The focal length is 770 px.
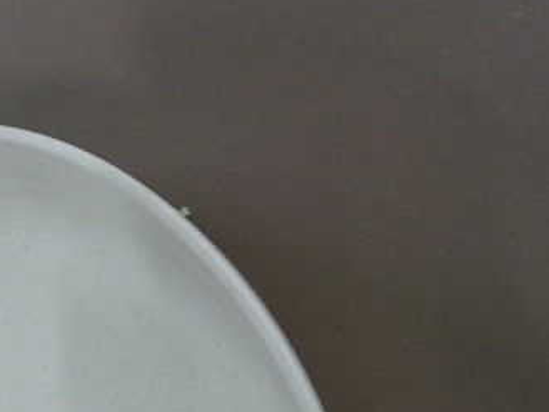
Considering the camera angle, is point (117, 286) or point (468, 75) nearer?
point (468, 75)

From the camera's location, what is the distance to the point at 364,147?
0.607ft

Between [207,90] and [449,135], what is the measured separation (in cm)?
6.4

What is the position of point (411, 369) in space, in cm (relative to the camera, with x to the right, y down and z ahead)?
(3.2, 3.9, 18.3)

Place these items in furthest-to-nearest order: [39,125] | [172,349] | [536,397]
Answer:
[39,125]
[172,349]
[536,397]

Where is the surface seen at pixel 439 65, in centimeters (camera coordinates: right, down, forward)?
(3.8, -3.3, 17.8)

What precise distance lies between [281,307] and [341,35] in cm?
6.9

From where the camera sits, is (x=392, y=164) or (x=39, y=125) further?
(x=39, y=125)

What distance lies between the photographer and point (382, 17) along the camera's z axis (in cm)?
18.2

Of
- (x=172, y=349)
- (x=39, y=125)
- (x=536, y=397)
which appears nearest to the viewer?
(x=536, y=397)

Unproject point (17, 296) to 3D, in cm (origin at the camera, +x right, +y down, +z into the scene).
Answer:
(-7.0, 2.5, 21.2)

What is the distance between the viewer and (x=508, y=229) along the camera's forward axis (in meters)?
0.17

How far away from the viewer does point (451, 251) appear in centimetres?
17.8

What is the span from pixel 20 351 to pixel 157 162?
6.5 centimetres

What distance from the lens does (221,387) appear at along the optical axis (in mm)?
188

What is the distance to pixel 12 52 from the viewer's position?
8.84 inches

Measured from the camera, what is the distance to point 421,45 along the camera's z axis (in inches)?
7.05

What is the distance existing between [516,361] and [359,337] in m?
0.04

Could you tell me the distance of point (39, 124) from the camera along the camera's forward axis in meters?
0.22

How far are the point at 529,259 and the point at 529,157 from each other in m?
0.02

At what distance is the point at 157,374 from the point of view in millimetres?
196

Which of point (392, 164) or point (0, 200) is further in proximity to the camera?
point (0, 200)
